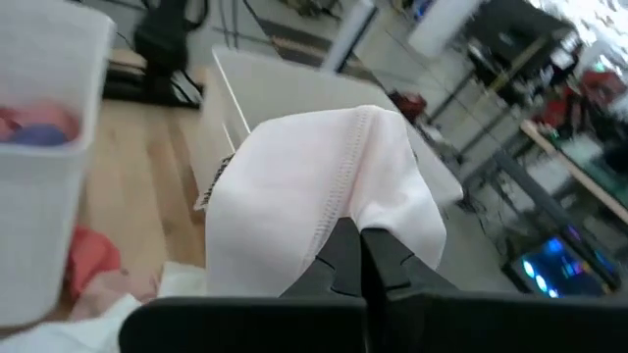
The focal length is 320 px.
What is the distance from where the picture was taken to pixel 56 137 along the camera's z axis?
0.36 m

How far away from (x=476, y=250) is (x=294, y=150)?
2824 mm

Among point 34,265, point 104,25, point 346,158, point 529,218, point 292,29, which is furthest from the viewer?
point 292,29

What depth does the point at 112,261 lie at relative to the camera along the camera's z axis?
1.266ft

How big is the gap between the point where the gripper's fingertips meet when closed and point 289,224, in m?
0.02

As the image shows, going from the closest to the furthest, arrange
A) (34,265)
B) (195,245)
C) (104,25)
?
(34,265)
(104,25)
(195,245)

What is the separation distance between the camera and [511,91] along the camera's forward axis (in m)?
2.53

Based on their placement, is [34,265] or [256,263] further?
[34,265]

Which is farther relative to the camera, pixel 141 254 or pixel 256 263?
pixel 141 254

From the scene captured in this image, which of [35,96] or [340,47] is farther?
[340,47]

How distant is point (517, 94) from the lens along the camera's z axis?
2525 mm

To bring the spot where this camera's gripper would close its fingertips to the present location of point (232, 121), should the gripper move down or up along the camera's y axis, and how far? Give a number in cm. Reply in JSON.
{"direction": "up", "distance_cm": 9.0}

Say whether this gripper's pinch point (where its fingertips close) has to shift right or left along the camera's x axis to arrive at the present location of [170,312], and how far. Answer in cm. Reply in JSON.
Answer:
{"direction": "left", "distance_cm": 2.7}

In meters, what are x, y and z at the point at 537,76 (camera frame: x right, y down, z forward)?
(1.710, -0.791, 2.463)

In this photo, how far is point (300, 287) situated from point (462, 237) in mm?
2847

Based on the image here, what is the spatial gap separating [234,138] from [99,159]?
0.837ft

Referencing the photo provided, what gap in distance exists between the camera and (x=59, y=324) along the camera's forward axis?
0.949 feet

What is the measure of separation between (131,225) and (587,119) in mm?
3465

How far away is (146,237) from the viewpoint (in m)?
0.45

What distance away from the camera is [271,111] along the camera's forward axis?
23.14 inches

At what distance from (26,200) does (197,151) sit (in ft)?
1.08

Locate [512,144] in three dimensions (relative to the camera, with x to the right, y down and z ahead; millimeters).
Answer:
(1783, -308, 2901)

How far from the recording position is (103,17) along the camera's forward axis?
379 mm

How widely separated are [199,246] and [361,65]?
382.2 cm

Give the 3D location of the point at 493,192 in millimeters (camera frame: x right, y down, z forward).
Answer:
(1835, 153, 3327)

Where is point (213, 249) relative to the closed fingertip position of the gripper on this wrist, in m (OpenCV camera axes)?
(-0.055, 0.012, 0.024)

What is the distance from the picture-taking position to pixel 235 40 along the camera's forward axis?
9.680 feet
